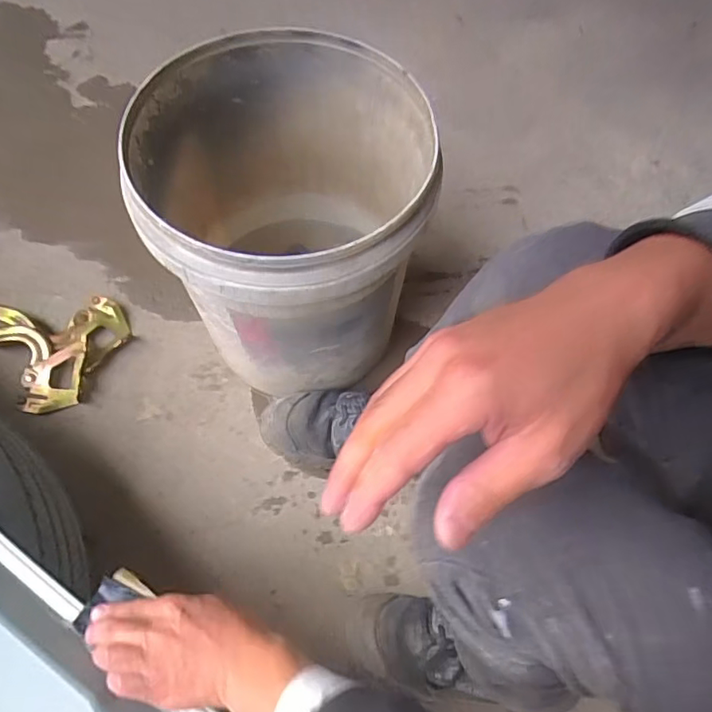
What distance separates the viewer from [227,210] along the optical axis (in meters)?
0.774

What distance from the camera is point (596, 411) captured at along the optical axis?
0.711ft

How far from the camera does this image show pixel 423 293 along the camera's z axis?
849 millimetres

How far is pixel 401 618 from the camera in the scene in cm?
60.9

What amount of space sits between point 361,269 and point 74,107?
0.888m

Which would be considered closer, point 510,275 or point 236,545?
point 510,275

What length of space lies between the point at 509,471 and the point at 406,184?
1.758 ft

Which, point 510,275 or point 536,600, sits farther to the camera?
point 510,275

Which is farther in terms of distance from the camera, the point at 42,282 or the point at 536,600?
the point at 42,282

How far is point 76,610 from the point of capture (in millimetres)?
465

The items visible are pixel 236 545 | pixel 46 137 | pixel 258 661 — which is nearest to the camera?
pixel 258 661

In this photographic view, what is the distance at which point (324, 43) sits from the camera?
0.593m

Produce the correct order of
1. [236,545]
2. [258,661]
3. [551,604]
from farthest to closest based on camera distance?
[236,545] > [258,661] > [551,604]

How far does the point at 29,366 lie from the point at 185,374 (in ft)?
0.708

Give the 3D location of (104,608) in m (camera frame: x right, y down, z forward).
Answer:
(-0.210, 0.211, 0.456)

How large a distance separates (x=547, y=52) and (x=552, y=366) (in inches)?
48.16

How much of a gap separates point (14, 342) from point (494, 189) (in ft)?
2.608

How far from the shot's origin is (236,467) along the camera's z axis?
2.442ft

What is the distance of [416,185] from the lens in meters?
0.658

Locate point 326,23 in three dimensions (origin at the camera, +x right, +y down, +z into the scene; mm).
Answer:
(-78, -889, 1458)

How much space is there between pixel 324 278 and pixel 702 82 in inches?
47.82

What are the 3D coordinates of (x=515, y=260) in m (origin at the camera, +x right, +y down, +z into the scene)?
(0.103, -0.061, 0.351)

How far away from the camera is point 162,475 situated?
73.9 cm
